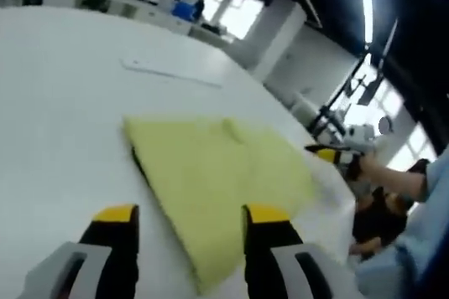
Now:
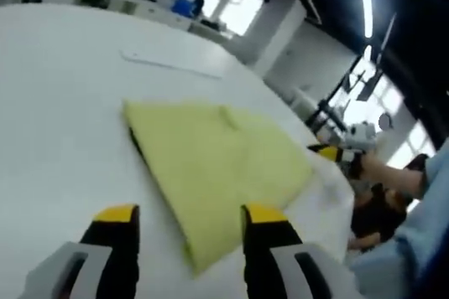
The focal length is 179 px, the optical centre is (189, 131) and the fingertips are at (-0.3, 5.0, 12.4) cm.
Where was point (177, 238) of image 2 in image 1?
[179, 255]
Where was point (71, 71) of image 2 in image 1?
[69, 82]
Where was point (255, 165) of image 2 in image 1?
[258, 177]
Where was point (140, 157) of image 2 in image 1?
[142, 175]
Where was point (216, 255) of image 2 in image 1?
[219, 273]
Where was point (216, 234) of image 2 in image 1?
[219, 249]
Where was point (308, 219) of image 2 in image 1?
[309, 226]
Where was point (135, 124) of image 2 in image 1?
[137, 143]
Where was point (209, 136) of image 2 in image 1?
[212, 152]
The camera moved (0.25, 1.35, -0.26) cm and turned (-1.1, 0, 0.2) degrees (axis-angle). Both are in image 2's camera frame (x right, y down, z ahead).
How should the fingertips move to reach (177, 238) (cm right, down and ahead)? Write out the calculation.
In image 1: (179, 255)
Lens distortion: too large to triangulate
Depth ≈ 13.6 cm
Right of the camera ≈ -1.0 cm
Down from the camera ≈ 9.4 cm
From the fingertips = (right, down, depth) − fingertips = (-1.0, 9.4, 13.6) − (-0.3, 5.0, 12.4) = (-0.7, 4.4, 1.2) cm
Between the fingers? no
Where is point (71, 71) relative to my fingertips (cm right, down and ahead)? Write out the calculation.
In image 1: (69, 82)
Lens distortion: too large to triangulate
Depth ≈ 22.9 cm
Right of the camera ≈ -18.8 cm
Down from the camera ≈ -9.5 cm
From the fingertips = (right, down, depth) − fingertips = (-18.8, -9.5, 22.9) − (-0.3, 5.0, 12.4) = (-18.5, -14.5, 10.5) cm
Between the fingers? no
